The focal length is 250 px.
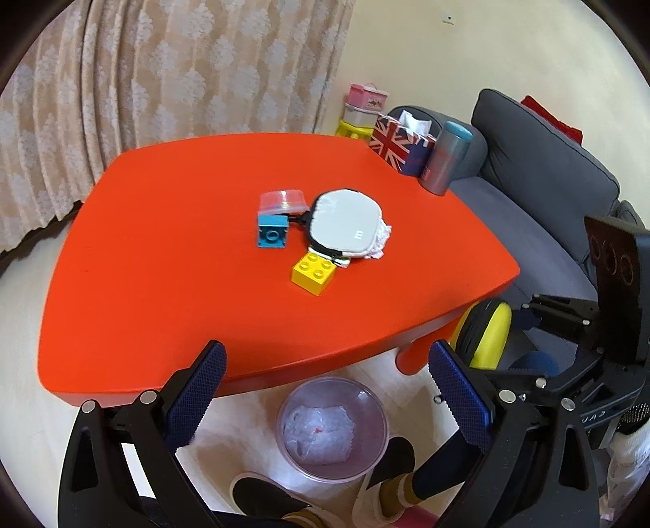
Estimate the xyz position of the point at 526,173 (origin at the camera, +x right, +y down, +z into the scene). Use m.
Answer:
(0.825, -0.423, 0.725)

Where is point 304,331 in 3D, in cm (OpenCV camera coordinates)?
(-2.0, 4.9, 21.2)

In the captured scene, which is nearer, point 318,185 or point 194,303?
point 194,303

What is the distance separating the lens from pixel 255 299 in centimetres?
22.1

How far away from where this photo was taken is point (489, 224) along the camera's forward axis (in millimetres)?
550

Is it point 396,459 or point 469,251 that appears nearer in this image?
point 469,251

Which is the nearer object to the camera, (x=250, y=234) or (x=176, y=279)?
(x=176, y=279)

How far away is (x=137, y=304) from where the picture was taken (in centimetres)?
18.3

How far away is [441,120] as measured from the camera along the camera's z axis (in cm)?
56.3

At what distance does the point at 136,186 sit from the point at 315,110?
126.4 centimetres

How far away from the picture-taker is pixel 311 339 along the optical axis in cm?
20.8

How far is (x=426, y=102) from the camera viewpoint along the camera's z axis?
1.230m

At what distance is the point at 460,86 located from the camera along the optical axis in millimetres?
1004

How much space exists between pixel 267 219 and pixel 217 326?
121 mm

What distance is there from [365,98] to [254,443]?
5.667ft

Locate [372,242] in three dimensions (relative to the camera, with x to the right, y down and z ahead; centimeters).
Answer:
(4.8, -3.6, 26.8)

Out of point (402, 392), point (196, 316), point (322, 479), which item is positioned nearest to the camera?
point (196, 316)

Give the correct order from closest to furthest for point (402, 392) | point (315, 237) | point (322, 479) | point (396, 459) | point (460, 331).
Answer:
1. point (460, 331)
2. point (315, 237)
3. point (322, 479)
4. point (396, 459)
5. point (402, 392)

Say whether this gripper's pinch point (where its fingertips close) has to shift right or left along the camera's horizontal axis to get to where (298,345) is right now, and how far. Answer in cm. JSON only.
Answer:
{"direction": "left", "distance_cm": 2.4}

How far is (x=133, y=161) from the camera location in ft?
1.140

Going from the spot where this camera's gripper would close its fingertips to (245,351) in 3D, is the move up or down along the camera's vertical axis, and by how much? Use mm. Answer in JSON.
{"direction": "down", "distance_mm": 26}

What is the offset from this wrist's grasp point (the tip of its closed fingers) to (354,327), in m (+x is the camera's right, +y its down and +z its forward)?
(0.025, 0.014, 0.095)

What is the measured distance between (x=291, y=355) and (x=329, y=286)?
0.278 ft

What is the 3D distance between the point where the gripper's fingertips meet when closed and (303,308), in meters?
0.100

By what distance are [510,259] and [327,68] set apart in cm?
132.6

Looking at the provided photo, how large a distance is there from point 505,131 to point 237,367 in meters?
1.196

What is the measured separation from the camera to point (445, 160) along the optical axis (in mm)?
425
